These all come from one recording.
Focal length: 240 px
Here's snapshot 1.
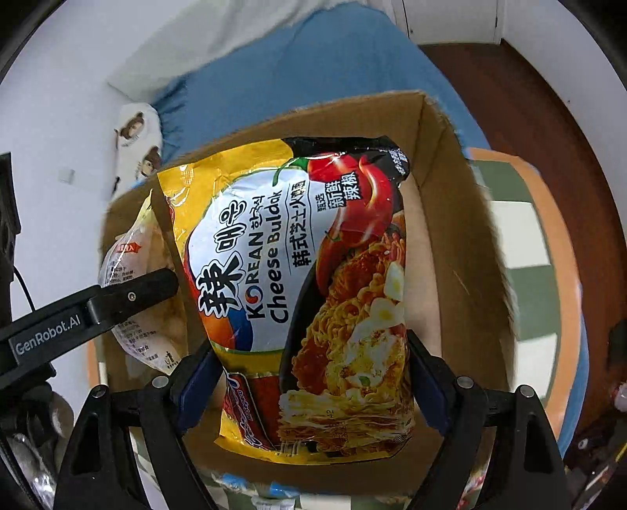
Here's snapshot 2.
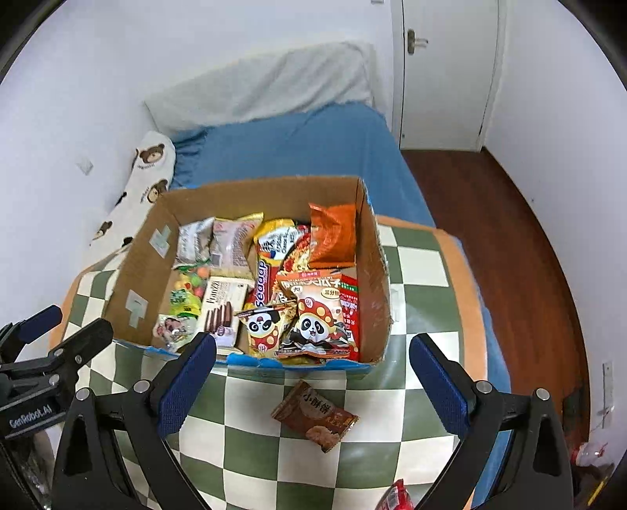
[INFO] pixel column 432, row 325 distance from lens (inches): 11
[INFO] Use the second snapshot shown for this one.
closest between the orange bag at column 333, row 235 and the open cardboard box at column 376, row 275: open cardboard box
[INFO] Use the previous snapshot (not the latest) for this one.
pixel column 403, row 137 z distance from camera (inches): 6
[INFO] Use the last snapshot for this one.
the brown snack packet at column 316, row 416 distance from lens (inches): 10
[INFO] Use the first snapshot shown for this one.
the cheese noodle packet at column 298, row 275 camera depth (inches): 3
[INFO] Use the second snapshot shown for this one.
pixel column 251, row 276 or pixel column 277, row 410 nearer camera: pixel column 277, row 410
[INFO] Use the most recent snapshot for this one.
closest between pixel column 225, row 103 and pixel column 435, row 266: pixel column 435, row 266
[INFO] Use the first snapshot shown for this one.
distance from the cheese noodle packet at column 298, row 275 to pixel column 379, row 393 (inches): 2
